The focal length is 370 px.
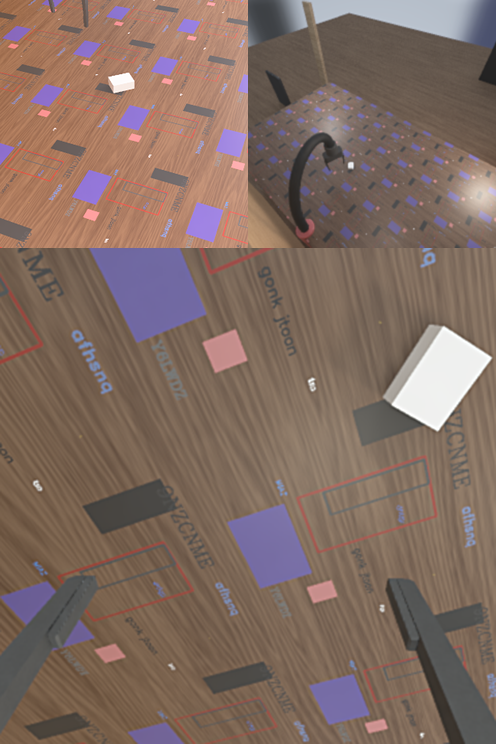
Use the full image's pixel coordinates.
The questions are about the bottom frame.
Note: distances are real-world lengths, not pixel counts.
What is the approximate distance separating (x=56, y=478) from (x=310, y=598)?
0.185m

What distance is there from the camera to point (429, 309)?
0.583ft

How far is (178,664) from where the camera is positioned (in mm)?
307

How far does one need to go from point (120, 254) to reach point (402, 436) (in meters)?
0.170

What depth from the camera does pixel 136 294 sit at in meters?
0.184

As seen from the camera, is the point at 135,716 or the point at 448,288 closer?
the point at 448,288

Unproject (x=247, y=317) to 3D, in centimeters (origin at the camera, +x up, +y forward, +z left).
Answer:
(8.9, 18.5, 0.0)

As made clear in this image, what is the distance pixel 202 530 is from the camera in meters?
0.246

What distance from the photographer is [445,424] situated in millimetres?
204

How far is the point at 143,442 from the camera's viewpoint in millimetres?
219

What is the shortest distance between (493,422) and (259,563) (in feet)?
0.552

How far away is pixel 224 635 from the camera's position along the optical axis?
0.950 ft

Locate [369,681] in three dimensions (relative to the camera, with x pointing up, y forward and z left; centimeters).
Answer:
(-15.7, 30.9, -10.4)

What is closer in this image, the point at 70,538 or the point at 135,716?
the point at 70,538

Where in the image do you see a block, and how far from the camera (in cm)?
(435,376), 17.6 cm

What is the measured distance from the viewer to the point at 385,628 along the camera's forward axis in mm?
280

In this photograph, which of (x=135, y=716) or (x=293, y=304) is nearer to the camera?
(x=293, y=304)

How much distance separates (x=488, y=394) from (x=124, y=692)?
348mm
